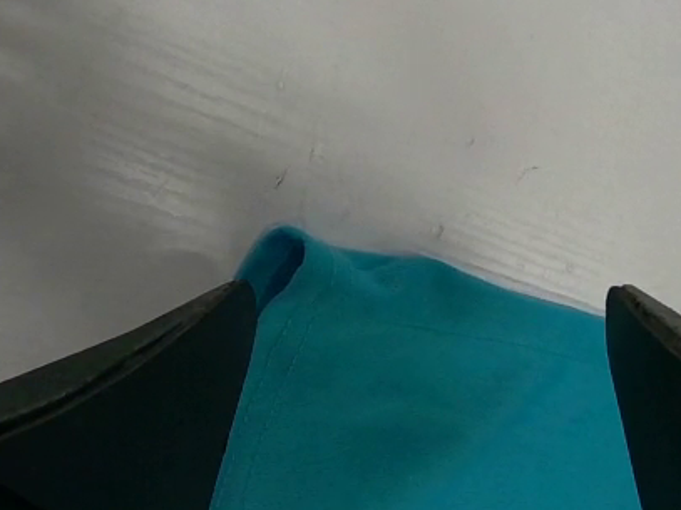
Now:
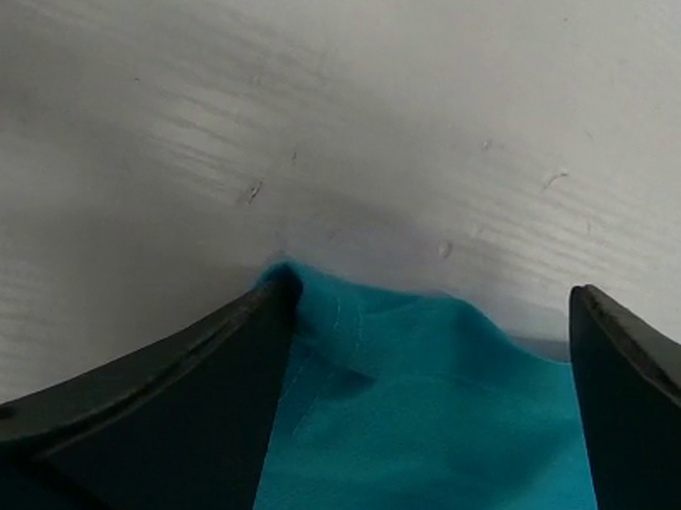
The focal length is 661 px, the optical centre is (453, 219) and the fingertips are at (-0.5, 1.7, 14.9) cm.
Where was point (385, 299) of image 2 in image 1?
[374, 261]
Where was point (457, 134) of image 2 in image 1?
[446, 133]
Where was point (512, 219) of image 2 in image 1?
[493, 206]
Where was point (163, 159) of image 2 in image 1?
[207, 151]
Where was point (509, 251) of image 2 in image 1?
[491, 233]
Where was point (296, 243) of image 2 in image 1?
[314, 220]
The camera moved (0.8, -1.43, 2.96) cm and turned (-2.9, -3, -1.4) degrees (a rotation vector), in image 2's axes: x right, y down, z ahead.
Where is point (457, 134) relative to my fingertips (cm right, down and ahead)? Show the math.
In image 1: (446, 133)
Lens distortion: small
Without the rotation = (446, 133) rotated by (2.9, 3, 1.4) degrees = (483, 99)
Shift in y = 99 - 134 = -35 px
Pixels from centre = 99 - 219 = -120 px
Depth = (focal length * move down - pixels from centre * move ahead) / shift = (661 * (-1.43) - (-120) * 2.96) / (-35) = (-945.23 - (-355.2)) / (-35) = -590.03 / (-35) = 16.9 cm
Right of the camera = (x - centre x) * depth / focal length = (457 - 453) * 16.9 / 661 = 0.1 cm
Down from the camera = (y - centre y) * depth / focal length = (134 - 219) * 16.9 / 661 = -2.2 cm
Offset = (right, down, depth) - fingertips = (0.1, -2.2, 16.9) - (-0.5, 1.7, 14.9) = (0.6, -3.9, 2.0) cm
If I closed now, would that point be between the fingertips? no
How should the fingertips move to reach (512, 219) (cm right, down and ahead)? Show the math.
In image 1: (493, 206)
Lens distortion: small
Without the rotation = (493, 206) rotated by (2.9, 3, 1.4) degrees = (529, 174)
Shift in y = 174 - 219 = -45 px
Pixels from centre = 174 - 219 = -45 px
Depth = (focal length * move down - pixels from centre * move ahead) / shift = (661 * (-1.43) - (-45) * 2.96) / (-45) = (-945.23 - (-133.2)) / (-45) = -812.03 / (-45) = 18.0 cm
Right of the camera = (x - centre x) * depth / focal length = (512 - 453) * 18.0 / 661 = 1.6 cm
Down from the camera = (y - centre y) * depth / focal length = (219 - 219) * 18.0 / 661 = 0.0 cm
Offset = (right, down, depth) - fingertips = (1.6, 0.0, 18.0) - (-0.5, 1.7, 14.9) = (2.1, -1.7, 3.1) cm
If I closed now, would that point be between the fingertips? no
